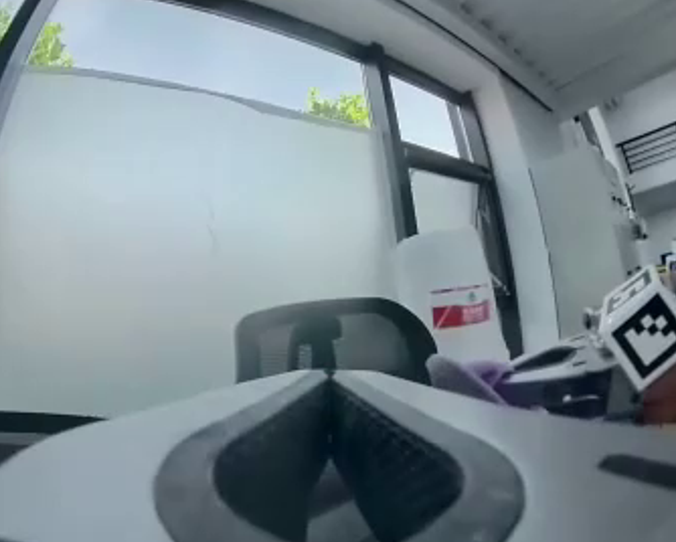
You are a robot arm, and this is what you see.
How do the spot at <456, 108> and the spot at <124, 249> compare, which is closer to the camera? the spot at <124, 249>
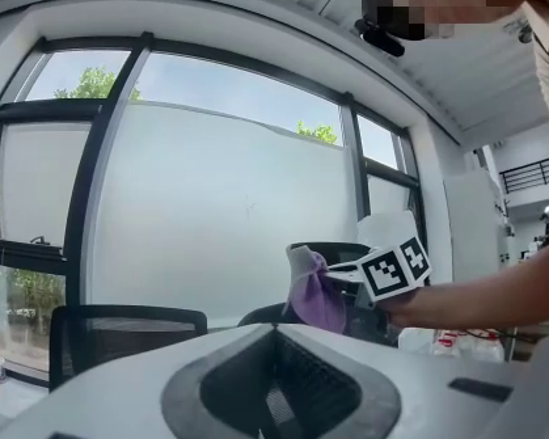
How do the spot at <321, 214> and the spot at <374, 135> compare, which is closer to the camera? the spot at <321, 214>
